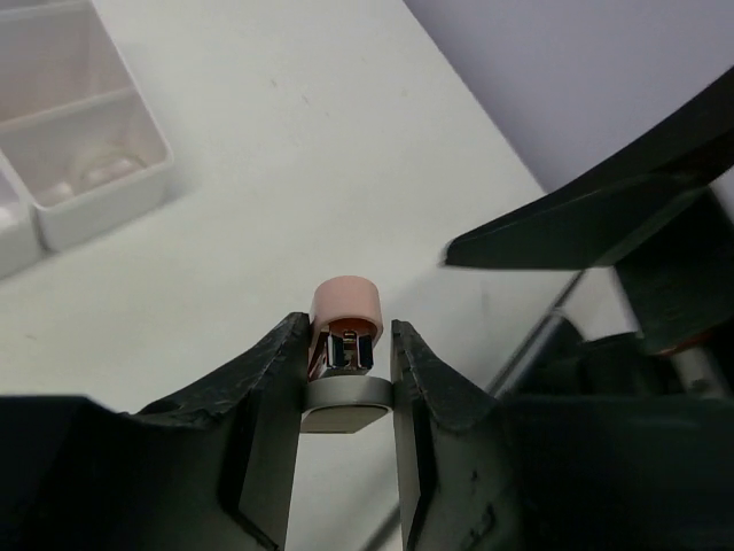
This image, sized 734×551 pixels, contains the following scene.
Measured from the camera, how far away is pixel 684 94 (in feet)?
1.725

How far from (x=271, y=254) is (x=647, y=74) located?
0.499 m

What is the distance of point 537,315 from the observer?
0.545 meters

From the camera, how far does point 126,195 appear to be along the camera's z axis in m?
0.314

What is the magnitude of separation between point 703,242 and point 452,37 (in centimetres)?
62.3

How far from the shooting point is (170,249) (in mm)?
369

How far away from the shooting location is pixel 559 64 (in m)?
0.597

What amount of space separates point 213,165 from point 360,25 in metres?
0.312

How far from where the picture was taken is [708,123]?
134mm

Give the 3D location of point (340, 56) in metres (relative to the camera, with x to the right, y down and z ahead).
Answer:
(-0.033, -0.270, 0.544)

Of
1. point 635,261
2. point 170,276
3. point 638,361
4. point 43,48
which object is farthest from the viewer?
point 638,361

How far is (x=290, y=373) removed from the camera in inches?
3.73

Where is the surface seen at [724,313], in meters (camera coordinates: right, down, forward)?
(0.119, 0.011, 0.148)

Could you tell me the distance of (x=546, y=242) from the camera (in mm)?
169

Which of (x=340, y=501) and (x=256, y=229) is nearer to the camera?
(x=340, y=501)

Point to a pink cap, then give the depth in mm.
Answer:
(346, 301), 137 mm

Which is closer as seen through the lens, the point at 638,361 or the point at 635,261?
the point at 635,261

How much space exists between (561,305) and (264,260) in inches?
14.85
